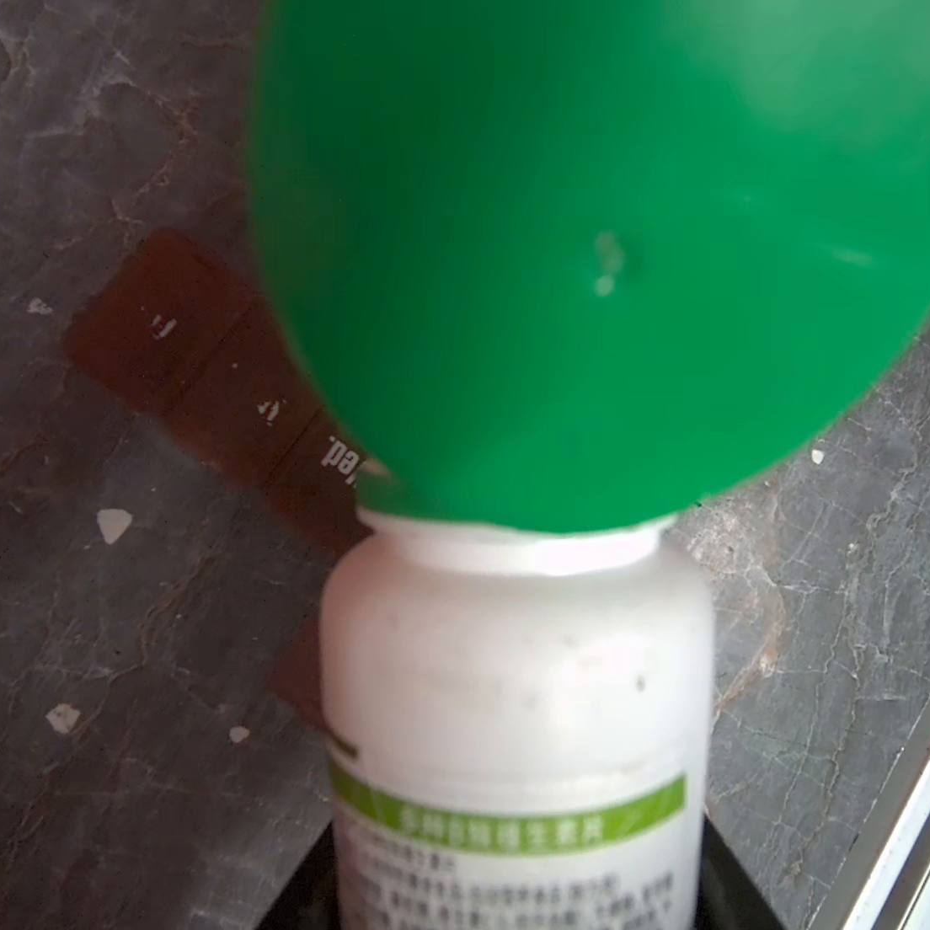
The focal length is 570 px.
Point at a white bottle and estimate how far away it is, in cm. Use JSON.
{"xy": [518, 654], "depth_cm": 5.4}
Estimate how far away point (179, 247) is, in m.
0.144
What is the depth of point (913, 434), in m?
0.202
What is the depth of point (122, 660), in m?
0.153
